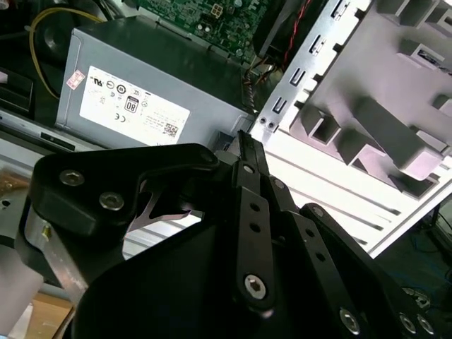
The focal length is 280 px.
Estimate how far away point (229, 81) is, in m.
0.260
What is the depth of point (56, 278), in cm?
8.0
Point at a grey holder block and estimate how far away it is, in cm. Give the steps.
Location: (412, 155)
Endpoints: (384, 151), (405, 126)
Span in pixels = √((405 - 384)² + (151 - 126)²) = 33 px
Actual span ≈ 3.0 cm
Depth = focal length · actual span / span in pixels = 280 · 3.0 / 33 = 25.5 cm
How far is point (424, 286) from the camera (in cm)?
182.7
